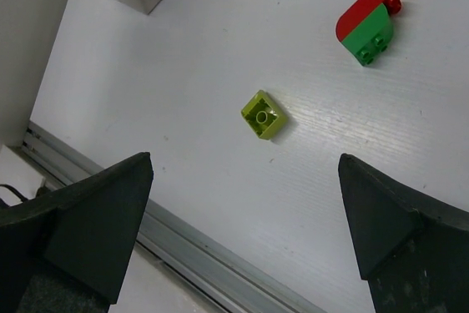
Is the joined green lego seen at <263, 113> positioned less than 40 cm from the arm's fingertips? yes
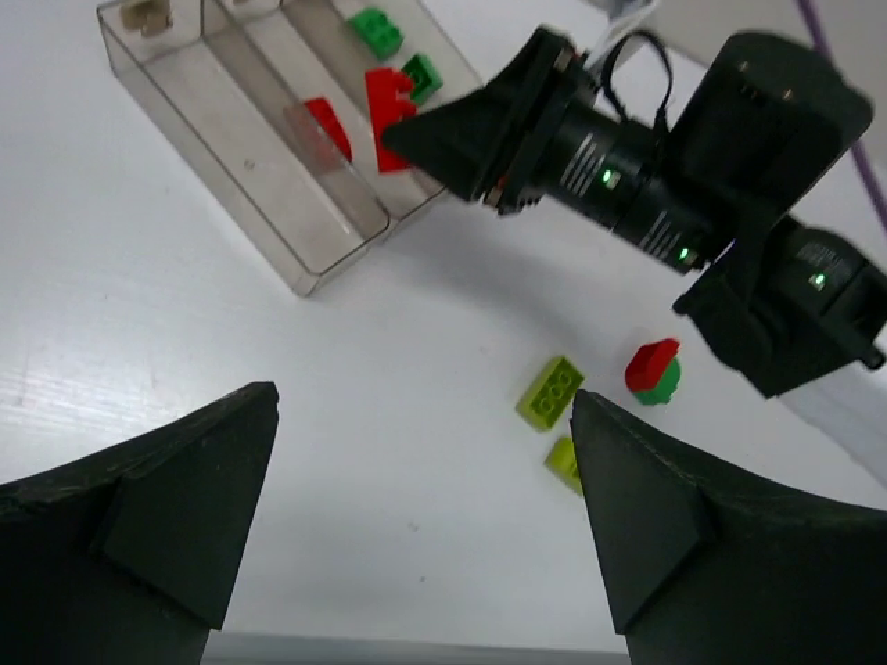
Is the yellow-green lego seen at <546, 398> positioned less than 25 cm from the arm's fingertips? no
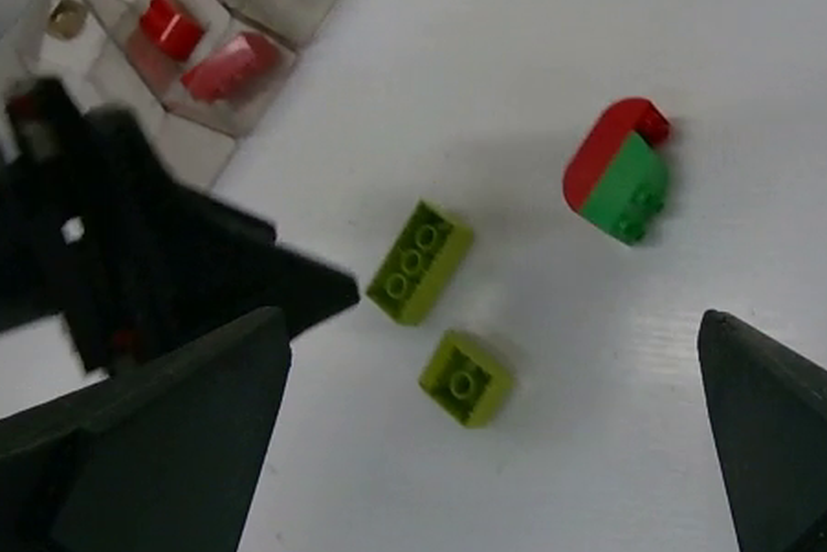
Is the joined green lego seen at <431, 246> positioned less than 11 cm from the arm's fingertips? no
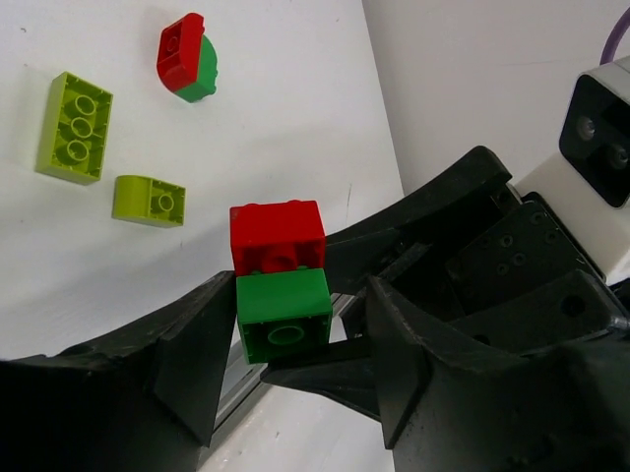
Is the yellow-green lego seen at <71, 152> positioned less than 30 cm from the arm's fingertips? yes
